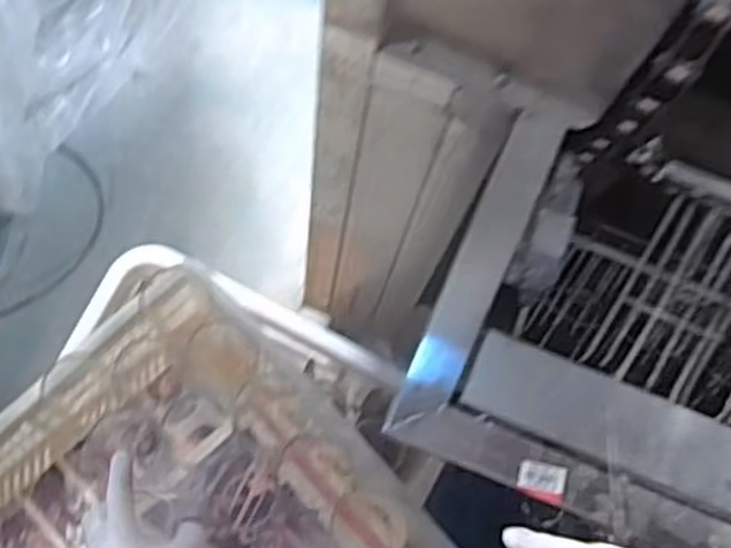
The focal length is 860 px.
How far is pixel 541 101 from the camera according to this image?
735 mm

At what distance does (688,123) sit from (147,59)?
108.6 centimetres

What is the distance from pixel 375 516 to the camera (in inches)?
35.11

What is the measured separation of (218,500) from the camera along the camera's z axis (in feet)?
2.89

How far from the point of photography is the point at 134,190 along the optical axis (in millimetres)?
1732

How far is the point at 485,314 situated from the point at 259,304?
29.9 cm

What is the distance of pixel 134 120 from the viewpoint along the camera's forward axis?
1768mm

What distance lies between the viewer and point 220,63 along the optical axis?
182.0 centimetres

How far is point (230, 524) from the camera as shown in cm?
87.5

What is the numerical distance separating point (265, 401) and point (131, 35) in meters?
1.15

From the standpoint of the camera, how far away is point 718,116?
1.16m

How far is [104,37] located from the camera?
1.79 meters

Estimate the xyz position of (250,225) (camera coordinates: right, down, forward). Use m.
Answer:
(-0.237, -0.092, 1.743)

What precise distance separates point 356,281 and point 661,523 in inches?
30.62

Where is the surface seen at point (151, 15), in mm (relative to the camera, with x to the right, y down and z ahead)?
(-447, -519, 1824)

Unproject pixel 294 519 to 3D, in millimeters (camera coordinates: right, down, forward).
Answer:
(-77, 262, 887)
